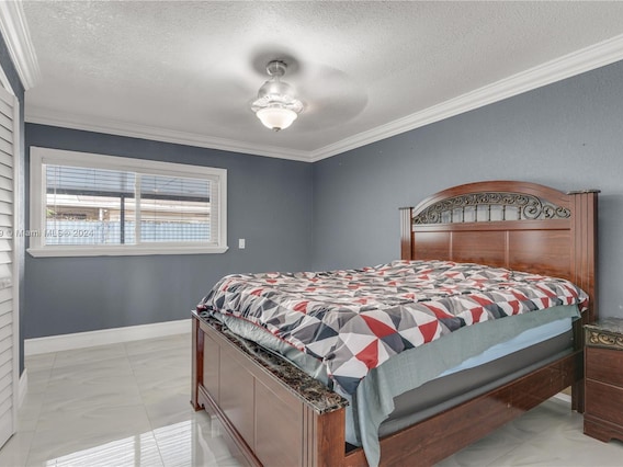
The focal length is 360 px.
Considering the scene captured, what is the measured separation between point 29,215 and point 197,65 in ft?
7.62

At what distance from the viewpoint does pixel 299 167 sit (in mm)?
5111

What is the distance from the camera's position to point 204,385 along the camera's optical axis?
2.30 m

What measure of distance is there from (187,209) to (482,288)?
336cm

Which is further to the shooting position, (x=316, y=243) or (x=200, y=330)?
(x=316, y=243)

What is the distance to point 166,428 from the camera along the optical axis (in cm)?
217

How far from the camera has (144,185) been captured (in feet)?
13.1

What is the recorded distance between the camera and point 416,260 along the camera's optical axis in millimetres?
3442

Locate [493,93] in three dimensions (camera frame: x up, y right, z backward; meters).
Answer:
(1.13, 1.47, -2.96)

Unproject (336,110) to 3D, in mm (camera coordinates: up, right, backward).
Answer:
(1164, 231, -3407)

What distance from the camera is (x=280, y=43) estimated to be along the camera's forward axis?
2.21 meters

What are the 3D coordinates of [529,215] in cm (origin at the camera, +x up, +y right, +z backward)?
(13, 161, -271)

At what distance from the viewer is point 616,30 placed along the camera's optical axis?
85.7 inches

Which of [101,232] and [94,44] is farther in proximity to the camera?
[101,232]

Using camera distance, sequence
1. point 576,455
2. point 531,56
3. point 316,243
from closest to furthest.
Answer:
point 576,455
point 531,56
point 316,243

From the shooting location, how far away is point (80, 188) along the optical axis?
3669 mm

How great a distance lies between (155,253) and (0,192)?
220cm

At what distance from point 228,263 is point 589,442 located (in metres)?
3.66

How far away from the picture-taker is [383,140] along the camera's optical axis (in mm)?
4058

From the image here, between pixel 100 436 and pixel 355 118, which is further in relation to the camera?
pixel 355 118

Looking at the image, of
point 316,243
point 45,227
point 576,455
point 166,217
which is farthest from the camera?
point 316,243

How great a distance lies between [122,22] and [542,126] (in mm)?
2896

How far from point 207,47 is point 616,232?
285 cm
